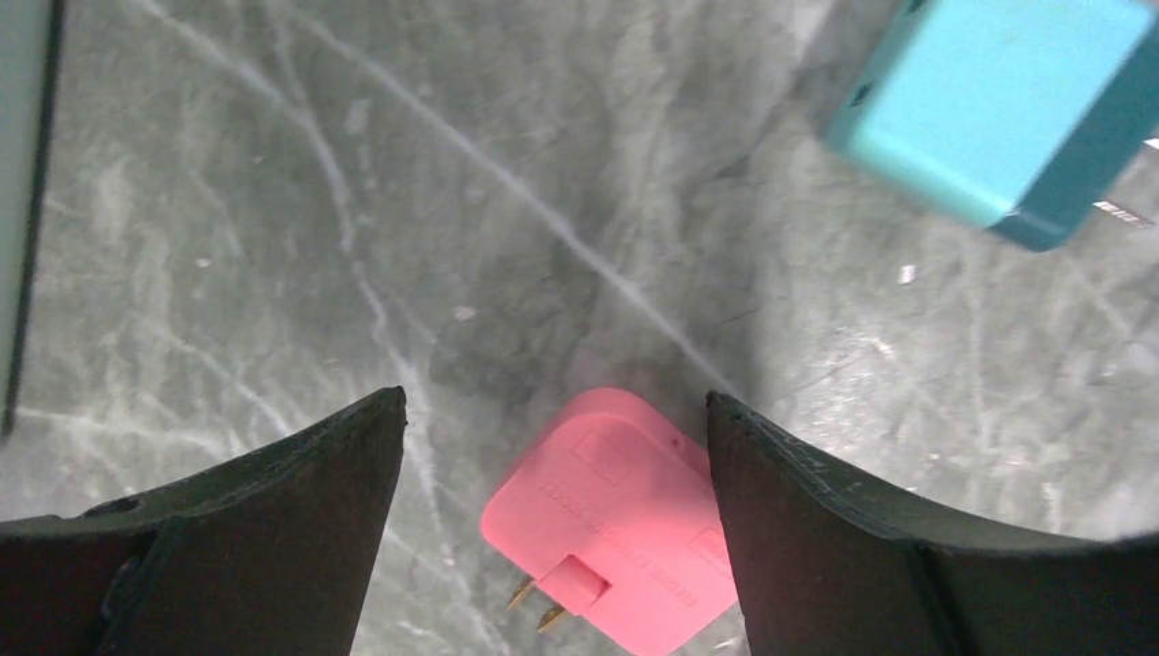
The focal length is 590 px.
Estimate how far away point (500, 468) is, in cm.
16.7
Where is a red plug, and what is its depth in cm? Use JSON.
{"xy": [602, 518], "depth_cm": 14.5}
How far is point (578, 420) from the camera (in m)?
0.137
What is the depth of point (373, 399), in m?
0.132
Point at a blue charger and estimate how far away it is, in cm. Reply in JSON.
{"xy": [999, 112], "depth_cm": 10.1}
